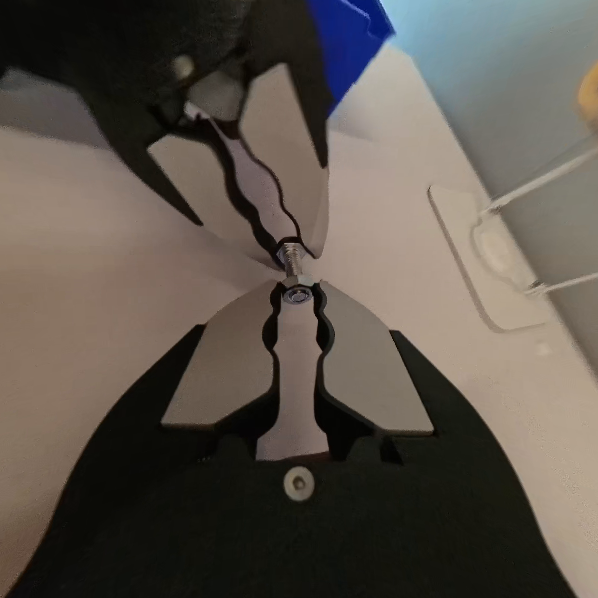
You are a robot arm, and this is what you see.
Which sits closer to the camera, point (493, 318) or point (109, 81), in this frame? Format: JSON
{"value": "point (109, 81)"}
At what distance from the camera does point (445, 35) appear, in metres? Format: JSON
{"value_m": 0.522}
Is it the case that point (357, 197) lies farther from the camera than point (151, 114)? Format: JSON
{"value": true}
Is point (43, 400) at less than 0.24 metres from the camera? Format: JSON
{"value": true}
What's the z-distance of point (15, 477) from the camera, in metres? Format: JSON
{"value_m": 0.113}
